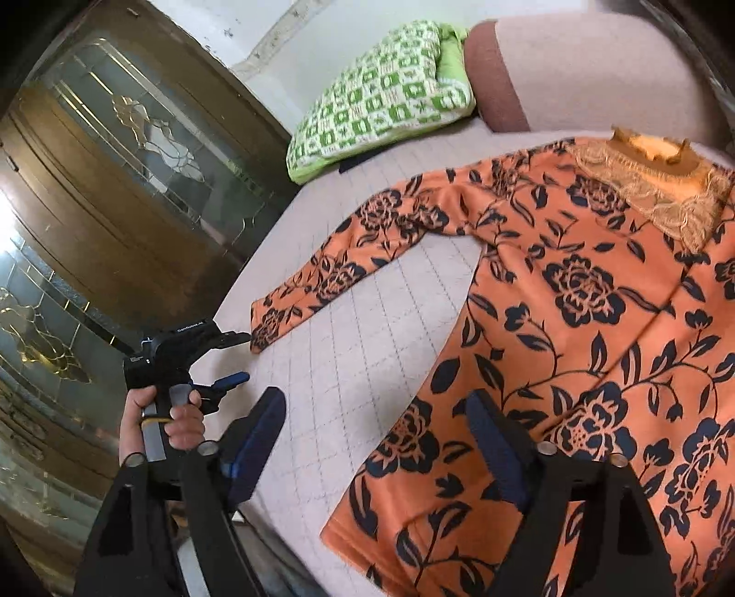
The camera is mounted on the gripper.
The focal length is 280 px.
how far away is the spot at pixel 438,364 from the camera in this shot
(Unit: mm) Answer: 221mm
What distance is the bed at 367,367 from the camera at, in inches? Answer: 10.5in
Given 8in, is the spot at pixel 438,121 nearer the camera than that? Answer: No
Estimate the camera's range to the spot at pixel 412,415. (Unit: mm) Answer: 210mm
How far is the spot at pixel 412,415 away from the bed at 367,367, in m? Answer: 0.072m
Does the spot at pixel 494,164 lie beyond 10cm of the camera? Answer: Yes
